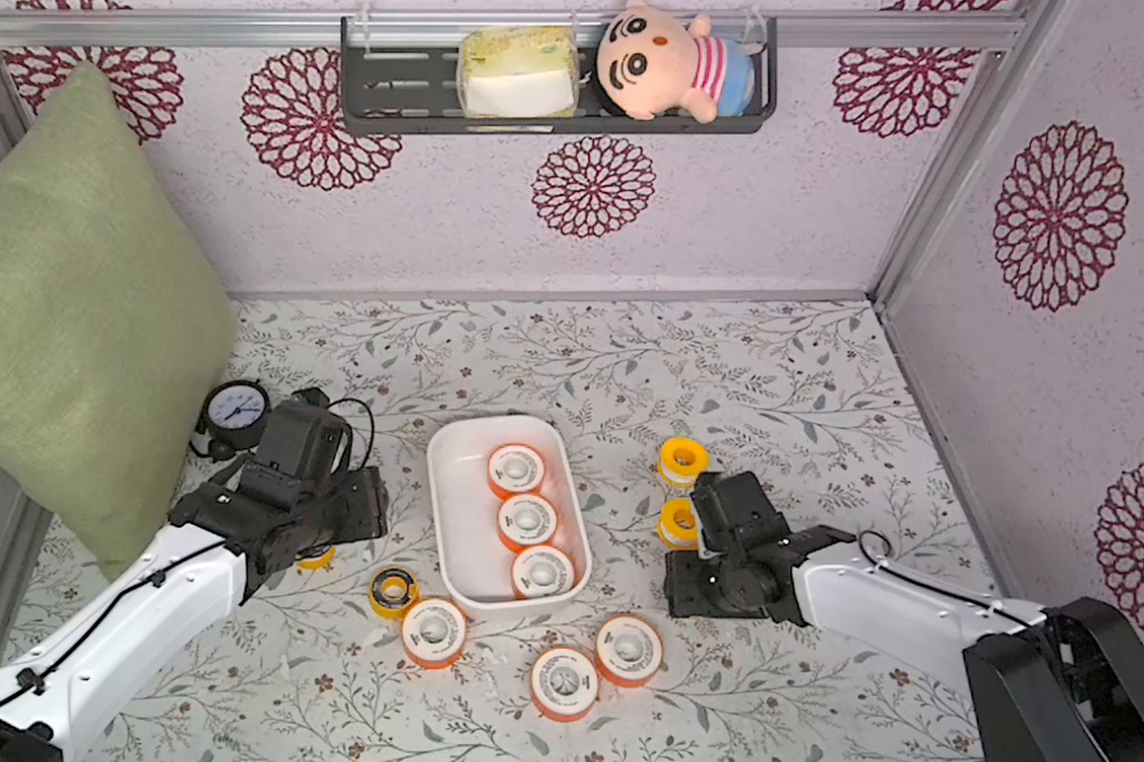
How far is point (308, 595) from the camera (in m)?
0.946
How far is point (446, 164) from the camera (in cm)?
112.5
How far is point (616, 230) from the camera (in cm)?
121.0
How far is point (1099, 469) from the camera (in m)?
0.879
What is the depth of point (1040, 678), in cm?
45.3
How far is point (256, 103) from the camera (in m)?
1.045
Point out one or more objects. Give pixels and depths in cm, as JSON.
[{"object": "orange white tape roll bottom", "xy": [564, 682], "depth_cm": 87.9}, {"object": "yellow green sponge pack", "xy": [508, 73], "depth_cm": 92.3}, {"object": "plush doll striped shirt", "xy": [665, 66], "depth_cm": 86.3}, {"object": "orange white tape roll", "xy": [629, 648], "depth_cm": 90.3}, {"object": "orange white tape roll", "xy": [435, 632], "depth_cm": 91.0}, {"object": "green square pillow", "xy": [78, 367], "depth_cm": 81.7}]
